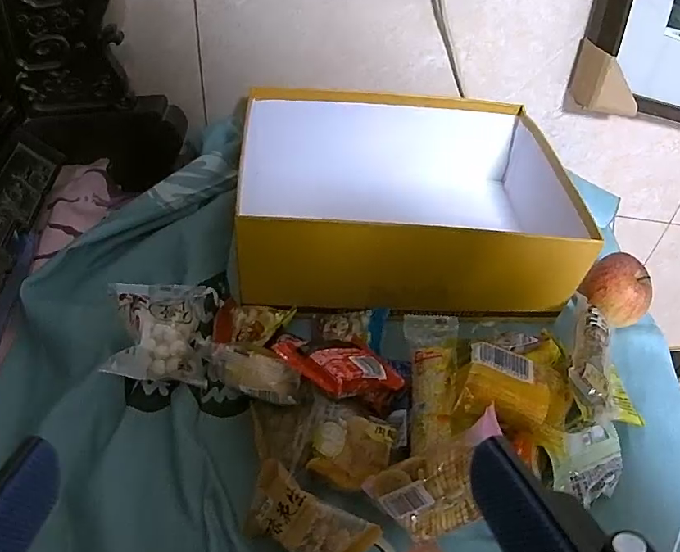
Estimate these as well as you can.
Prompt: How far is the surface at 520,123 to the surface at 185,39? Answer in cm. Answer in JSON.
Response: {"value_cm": 40.3}

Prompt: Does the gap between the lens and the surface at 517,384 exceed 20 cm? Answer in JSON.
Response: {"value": true}

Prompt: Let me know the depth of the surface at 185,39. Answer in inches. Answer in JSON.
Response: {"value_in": 20.5}

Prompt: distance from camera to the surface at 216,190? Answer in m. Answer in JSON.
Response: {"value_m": 0.543}

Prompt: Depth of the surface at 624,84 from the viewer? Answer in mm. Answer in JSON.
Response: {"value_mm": 528}

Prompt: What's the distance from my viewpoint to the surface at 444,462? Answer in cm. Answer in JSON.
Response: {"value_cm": 30.4}

